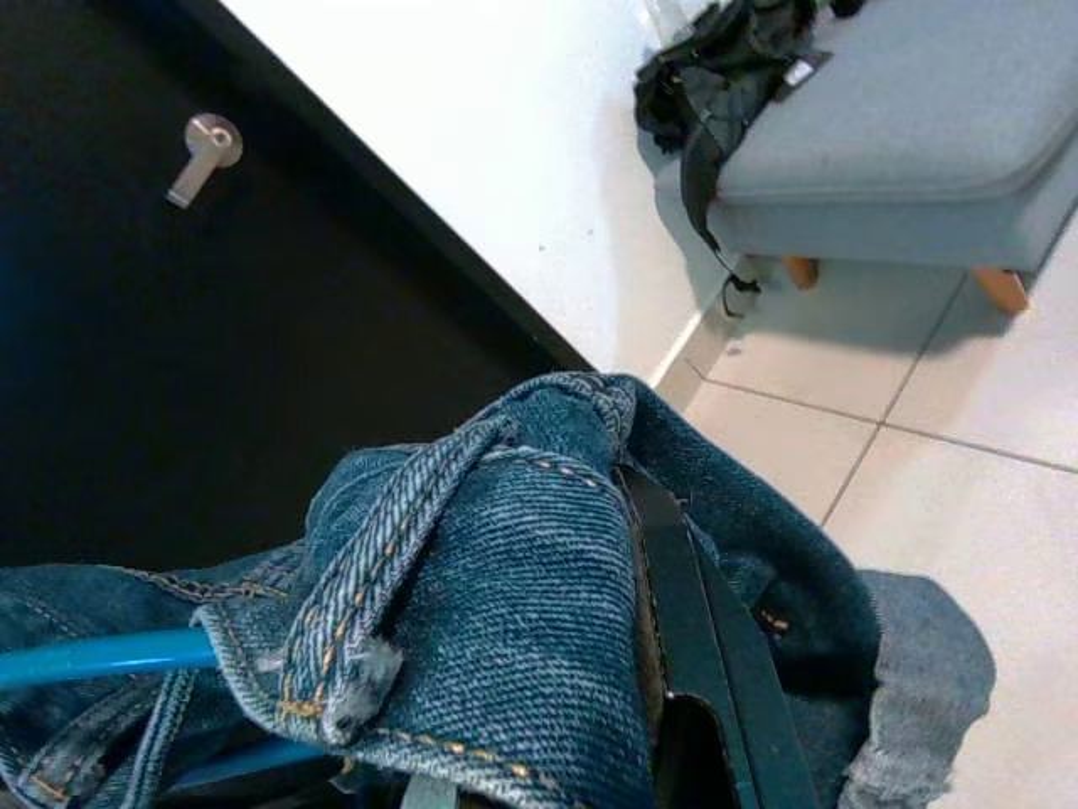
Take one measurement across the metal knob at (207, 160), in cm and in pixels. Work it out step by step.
Physical size ≈ 9.8 cm
Opposite edges: (197, 195), (220, 117)
Size in pixels = √((220 − 197)² + (195 − 117)²) = 81 px
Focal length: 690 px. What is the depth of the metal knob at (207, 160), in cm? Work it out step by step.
Distance = focal length × physical size ÷ size in pixels = 690 × 9.8 ÷ 81 = 83.5 cm
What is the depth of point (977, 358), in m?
0.96
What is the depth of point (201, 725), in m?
0.10
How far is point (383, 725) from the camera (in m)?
0.06
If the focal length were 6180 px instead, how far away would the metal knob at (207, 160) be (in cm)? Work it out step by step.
Distance = focal length × physical size ÷ size in pixels = 6180 × 9.8 ÷ 81 = 747.7 cm
